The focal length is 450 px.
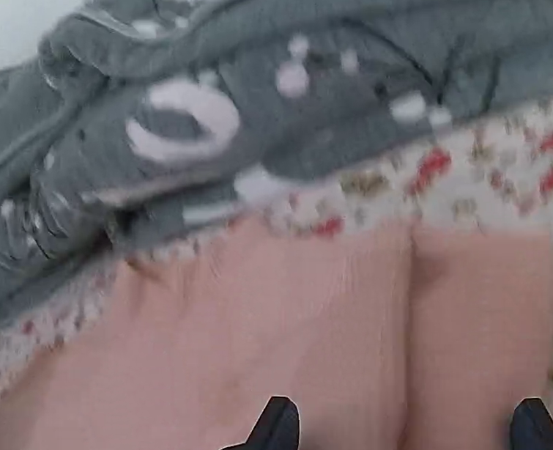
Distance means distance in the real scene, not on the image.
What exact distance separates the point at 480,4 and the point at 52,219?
1.336 ft

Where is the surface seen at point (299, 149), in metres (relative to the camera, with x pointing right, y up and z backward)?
(0.014, 0.052, -0.314)

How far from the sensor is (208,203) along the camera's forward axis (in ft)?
1.160

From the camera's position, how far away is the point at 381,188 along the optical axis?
0.266m

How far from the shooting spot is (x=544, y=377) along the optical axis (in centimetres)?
11.0

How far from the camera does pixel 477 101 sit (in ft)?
0.836

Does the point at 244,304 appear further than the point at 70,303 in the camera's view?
No

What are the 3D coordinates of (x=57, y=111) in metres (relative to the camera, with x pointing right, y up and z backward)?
(-0.237, 0.122, -0.429)

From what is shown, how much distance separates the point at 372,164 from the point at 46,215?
325mm

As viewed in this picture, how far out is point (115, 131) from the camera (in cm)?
35.1

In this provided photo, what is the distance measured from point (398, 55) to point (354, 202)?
0.097 metres

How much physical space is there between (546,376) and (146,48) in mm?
375

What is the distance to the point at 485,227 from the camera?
0.635ft

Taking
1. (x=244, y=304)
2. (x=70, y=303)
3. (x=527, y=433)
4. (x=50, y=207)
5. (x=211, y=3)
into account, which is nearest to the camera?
(x=527, y=433)

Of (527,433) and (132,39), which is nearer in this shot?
(527,433)

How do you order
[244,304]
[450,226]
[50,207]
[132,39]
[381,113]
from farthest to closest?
[50,207] → [132,39] → [381,113] → [244,304] → [450,226]

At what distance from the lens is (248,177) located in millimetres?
335

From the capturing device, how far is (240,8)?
305 millimetres

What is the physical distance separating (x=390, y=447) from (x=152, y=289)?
9.16 inches

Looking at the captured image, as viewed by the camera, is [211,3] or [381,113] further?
[211,3]

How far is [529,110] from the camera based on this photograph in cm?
23.8

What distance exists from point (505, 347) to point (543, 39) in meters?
0.212

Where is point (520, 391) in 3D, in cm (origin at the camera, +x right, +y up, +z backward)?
(6.8, -4.7, -10.8)
